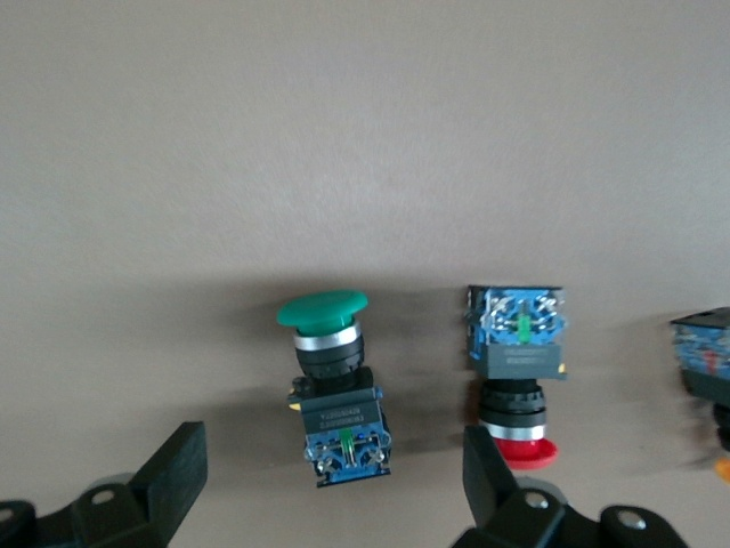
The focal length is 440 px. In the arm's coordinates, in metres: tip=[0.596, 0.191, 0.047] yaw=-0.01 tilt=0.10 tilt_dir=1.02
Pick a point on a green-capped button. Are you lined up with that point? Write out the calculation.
Green-capped button: at (332, 383)
Where the gripper would land: (339, 415)
Error right in the image ≈ -0.003 m
Error up in the image ≈ 0.013 m
Image right, in the arm's axes = (cos(yaw), sin(yaw)) = (cos(-0.01), sin(-0.01)) = (1.000, -0.010)
Image up, in the arm's axes = (-sin(yaw), cos(yaw)) = (0.010, 1.000)
Move = error right × image right + error up × image up = -0.003 × (1.000, -0.010) + 0.013 × (0.010, 1.000) = (-0.003, 0.013) m
Goal = tip + move = (0.596, 0.191) + (-0.003, 0.013) = (0.593, 0.204) m
Length of the move = √((-0.003)² + 0.013²) = 0.013 m
Lined up (within 0.02 m)? 0.013 < 0.02, so yes
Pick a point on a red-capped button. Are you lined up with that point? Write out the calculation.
Red-capped button: at (516, 389)
Where the gripper would land: (339, 415)
Error right in the image ≈ 0.078 m
Error up in the image ≈ 0.008 m
Image right, in the arm's axes = (cos(yaw), sin(yaw)) = (cos(-0.01), sin(-0.01)) = (1.000, -0.010)
Image up, in the arm's axes = (-sin(yaw), cos(yaw)) = (0.010, 1.000)
Move = error right × image right + error up × image up = 0.078 × (1.000, -0.010) + 0.008 × (0.010, 1.000) = (0.078, 0.007) m
Goal = tip + move = (0.596, 0.191) + (0.078, 0.007) = (0.674, 0.198) m
Length of the move = √(0.078² + 0.007²) = 0.078 m
Lined up (within 0.02 m)? 0.078 ≥ 0.02, so no
